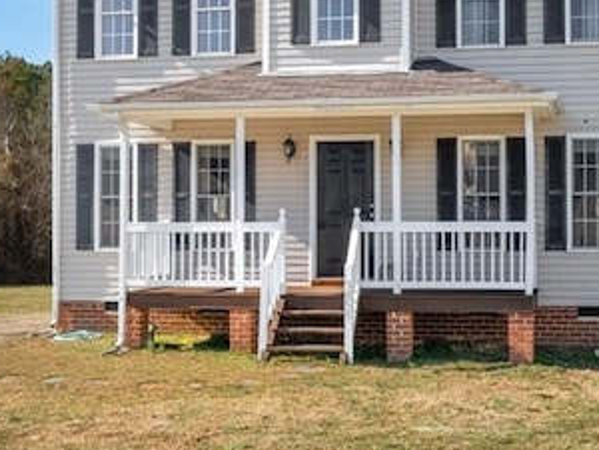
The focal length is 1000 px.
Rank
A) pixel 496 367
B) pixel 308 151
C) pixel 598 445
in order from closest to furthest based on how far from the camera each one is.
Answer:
1. pixel 598 445
2. pixel 496 367
3. pixel 308 151

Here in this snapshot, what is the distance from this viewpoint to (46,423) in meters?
8.90

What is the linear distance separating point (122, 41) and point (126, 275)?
12.8 ft

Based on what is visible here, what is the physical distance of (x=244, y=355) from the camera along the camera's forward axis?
13176 millimetres

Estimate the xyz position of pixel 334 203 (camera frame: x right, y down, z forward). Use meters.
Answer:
(0.52, -0.33, 14.74)

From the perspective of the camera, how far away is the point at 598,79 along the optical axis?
46.4 feet

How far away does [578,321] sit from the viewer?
558 inches

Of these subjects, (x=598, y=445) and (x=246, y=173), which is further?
(x=246, y=173)

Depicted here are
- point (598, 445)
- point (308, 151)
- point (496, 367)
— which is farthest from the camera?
point (308, 151)

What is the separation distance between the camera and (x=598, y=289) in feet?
46.3

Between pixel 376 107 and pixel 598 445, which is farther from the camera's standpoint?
pixel 376 107

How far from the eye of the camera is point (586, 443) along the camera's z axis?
315 inches

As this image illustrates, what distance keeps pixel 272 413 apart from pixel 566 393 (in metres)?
3.29

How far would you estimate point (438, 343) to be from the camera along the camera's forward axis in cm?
1400

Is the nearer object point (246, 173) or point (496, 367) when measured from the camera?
point (496, 367)

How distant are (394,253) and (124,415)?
505 cm

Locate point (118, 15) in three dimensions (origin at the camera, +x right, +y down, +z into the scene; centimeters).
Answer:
(-284, -330, 1563)

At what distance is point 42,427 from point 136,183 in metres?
6.72

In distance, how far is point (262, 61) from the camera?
14906 millimetres

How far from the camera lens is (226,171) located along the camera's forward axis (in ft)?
50.1

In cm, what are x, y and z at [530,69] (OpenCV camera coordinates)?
(336, -227, 1435)

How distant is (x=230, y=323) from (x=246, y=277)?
2.37 ft

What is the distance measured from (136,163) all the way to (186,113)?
193 centimetres
